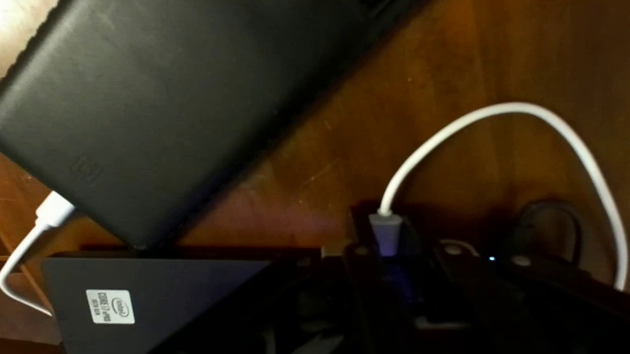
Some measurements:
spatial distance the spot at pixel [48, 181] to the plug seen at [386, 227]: 4.9 inches.
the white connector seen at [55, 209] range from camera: 6.3 inches.
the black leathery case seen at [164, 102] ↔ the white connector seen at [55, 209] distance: 2.6 inches.
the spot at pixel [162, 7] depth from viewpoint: 5.0 inches.
